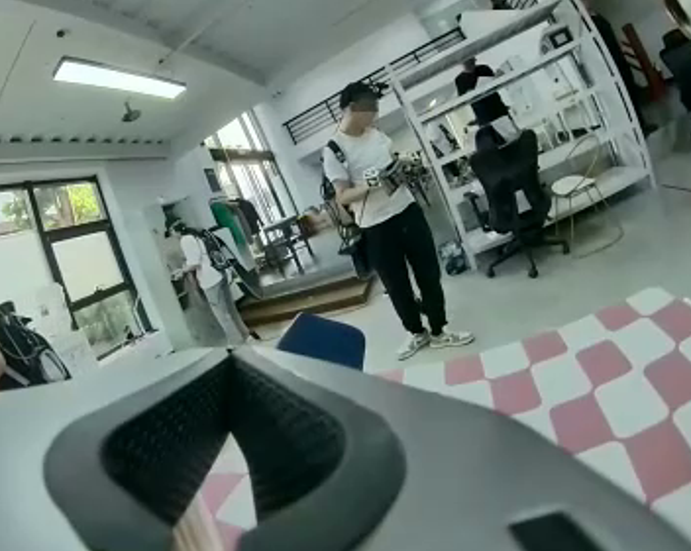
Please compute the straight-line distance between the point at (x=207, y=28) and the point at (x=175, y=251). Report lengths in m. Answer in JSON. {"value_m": 2.50}
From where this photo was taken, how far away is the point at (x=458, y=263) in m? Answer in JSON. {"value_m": 2.91}
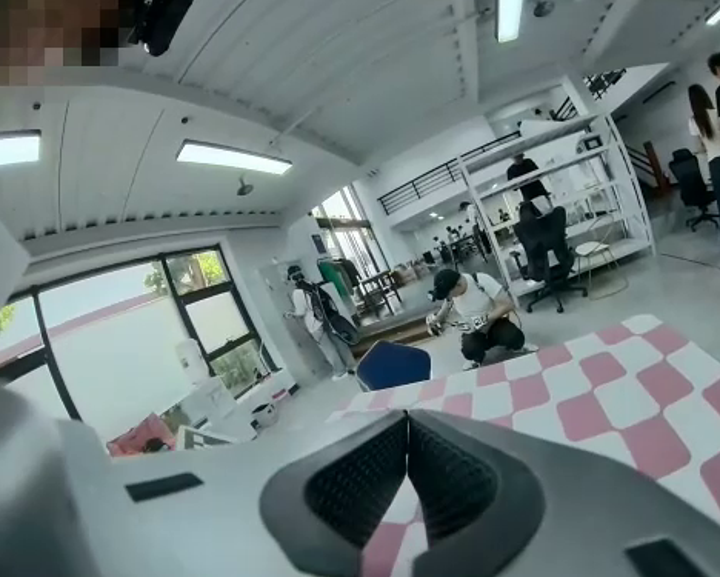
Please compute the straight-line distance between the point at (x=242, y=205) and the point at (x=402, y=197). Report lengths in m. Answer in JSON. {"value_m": 3.32}
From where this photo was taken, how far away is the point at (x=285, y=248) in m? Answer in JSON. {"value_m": 4.45}
